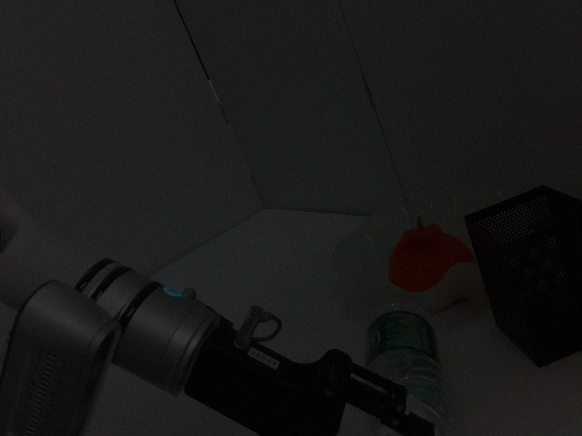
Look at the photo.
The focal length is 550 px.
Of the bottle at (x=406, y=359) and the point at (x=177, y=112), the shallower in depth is the bottle at (x=406, y=359).
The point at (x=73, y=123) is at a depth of 0.916 m.
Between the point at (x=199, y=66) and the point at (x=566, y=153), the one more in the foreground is the point at (x=566, y=153).
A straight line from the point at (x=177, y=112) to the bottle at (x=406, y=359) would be 0.729 m long.
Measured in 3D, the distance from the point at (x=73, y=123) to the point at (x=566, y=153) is 0.738 m.
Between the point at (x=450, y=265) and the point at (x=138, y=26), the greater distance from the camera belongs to the point at (x=138, y=26).
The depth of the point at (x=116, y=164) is 0.962 m.
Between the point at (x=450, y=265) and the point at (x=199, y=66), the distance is 0.668 m.
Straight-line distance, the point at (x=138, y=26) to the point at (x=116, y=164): 0.240 m.
